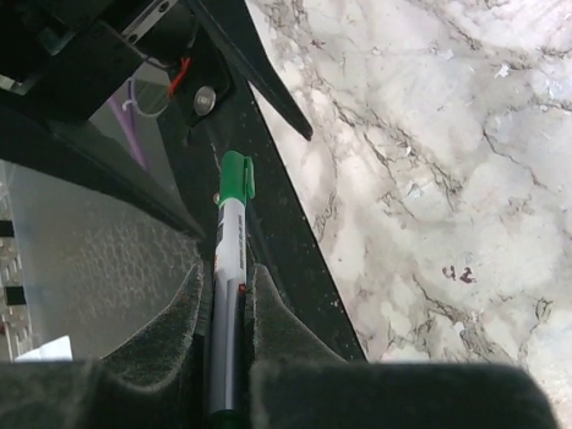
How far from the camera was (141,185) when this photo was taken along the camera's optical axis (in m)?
0.19

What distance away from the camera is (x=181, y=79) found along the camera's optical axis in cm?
49.9

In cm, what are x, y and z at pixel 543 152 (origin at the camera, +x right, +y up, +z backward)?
(15.3, 3.7, -29.4)

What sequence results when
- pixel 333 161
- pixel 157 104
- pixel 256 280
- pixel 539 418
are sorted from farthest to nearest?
1. pixel 157 104
2. pixel 333 161
3. pixel 256 280
4. pixel 539 418

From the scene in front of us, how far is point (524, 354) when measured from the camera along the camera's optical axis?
293 millimetres

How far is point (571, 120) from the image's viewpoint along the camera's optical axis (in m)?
0.29

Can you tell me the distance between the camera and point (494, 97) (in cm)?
31.4

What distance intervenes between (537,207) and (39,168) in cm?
27.0

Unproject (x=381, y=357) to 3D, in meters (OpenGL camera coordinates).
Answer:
(0.068, -0.102, -0.348)

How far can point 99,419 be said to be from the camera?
0.115ft

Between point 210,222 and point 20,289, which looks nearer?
point 210,222

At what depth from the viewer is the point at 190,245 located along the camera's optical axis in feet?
1.57

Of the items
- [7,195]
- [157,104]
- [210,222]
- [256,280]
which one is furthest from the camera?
[7,195]

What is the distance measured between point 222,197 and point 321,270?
212 millimetres

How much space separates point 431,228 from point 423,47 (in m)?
0.13

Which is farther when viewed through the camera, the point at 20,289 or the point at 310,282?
the point at 20,289

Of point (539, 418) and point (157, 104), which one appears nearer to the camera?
point (539, 418)

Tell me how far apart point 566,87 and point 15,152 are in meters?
0.29

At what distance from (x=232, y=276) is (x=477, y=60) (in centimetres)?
25.7

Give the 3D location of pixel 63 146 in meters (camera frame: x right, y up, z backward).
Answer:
(-0.078, 0.024, -0.163)

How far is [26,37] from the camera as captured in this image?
166mm

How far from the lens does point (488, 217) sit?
1.020ft

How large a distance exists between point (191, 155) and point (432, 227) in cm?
26.0
